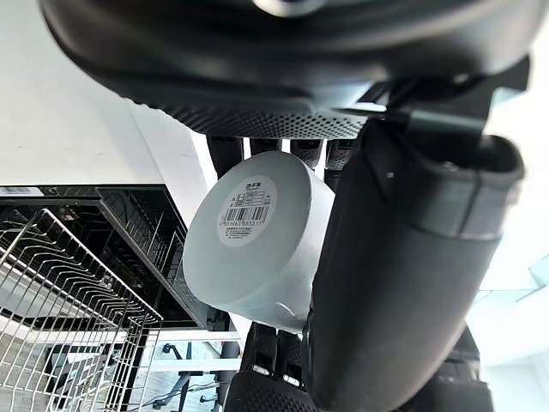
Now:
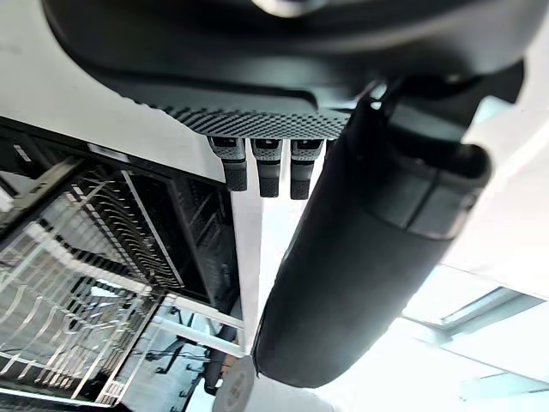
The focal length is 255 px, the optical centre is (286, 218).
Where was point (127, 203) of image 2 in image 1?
[64, 246]
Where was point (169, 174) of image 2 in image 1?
[94, 194]
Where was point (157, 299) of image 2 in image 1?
[137, 342]
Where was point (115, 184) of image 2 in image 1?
[42, 228]
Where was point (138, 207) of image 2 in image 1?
[79, 246]
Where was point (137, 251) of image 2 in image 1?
[98, 296]
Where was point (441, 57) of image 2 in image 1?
on the gripper
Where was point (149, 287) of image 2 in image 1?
[124, 332]
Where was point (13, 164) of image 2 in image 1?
out of view
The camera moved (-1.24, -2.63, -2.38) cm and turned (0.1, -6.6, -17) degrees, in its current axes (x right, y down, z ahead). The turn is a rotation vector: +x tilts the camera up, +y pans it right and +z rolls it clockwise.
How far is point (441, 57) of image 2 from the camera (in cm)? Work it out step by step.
Same point in image 1: it moves with the camera, so can't triangulate
Depth ≈ 3.9 cm
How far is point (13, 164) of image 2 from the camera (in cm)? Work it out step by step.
Same point in image 1: out of view, so can't triangulate
Depth ≈ 46.2 cm
